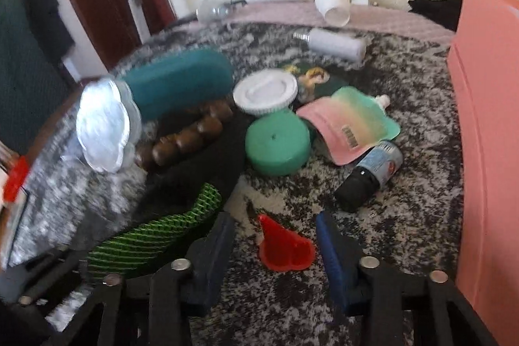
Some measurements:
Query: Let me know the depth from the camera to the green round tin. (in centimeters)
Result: 18.7 cm
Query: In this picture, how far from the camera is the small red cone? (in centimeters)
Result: 13.3 cm
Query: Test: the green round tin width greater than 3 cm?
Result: yep
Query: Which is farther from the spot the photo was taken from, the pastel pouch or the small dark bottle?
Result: the pastel pouch
